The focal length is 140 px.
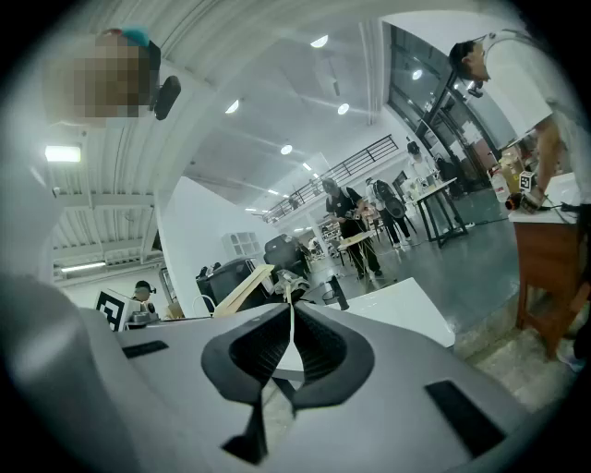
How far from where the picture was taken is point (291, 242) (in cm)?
199.9

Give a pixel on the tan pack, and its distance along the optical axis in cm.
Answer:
(242, 289), 26.3 cm

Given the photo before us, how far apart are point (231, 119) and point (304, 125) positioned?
3.020 metres

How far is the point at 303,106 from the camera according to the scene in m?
4.299

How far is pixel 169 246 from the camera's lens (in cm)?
149.8

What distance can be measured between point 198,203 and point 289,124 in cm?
476.7

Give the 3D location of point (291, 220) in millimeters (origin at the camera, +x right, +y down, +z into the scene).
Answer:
(-119, -739, 7529)

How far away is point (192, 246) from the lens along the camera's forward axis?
2393 millimetres

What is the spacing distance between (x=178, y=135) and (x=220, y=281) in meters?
1.856

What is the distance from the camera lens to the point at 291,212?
743.2 centimetres

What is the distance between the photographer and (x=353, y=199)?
6.504 ft

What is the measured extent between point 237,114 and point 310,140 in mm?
3552

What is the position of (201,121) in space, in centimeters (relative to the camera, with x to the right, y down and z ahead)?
(-95.6, -117.3, 105.7)

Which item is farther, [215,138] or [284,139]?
[284,139]

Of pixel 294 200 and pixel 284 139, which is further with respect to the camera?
pixel 294 200

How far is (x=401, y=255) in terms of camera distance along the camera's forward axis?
2.082 m

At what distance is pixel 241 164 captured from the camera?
5856mm

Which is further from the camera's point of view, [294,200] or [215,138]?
[294,200]
